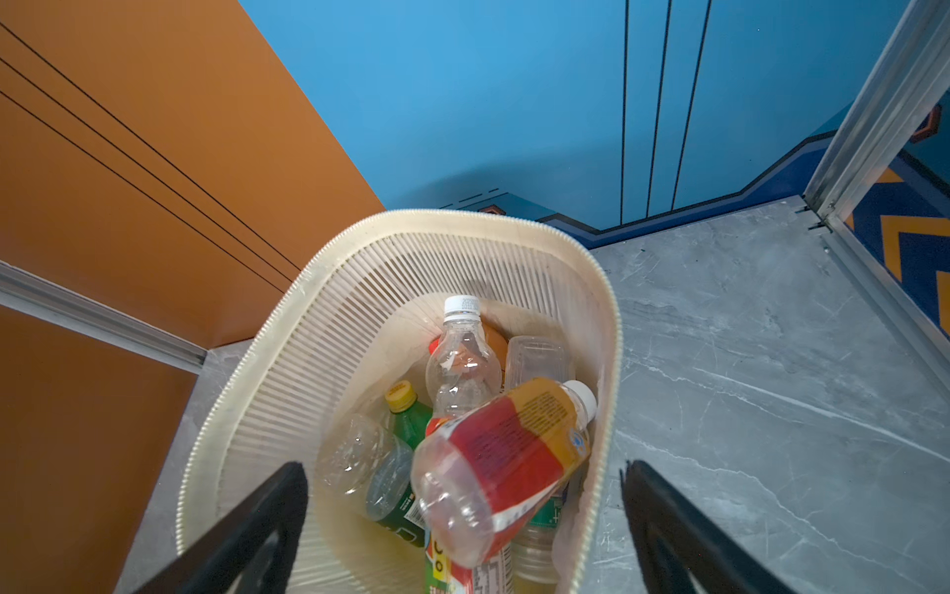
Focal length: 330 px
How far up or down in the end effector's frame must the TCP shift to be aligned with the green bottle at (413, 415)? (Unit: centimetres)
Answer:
For the arm to point straight at the green bottle at (413, 415), its up/down shift in gripper coordinates is 18.6 centimetres down.
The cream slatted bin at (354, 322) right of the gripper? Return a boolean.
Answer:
False
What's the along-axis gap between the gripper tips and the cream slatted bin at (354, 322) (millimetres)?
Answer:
Approx. 212 millimetres.
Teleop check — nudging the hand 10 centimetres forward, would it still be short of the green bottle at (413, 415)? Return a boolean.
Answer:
True
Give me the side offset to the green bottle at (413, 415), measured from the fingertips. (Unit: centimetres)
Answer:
Estimate: 4.9 centimetres to the left.
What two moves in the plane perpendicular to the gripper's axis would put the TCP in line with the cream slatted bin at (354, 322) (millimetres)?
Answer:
It's 101 millimetres to the left and 85 millimetres down in the gripper's frame.
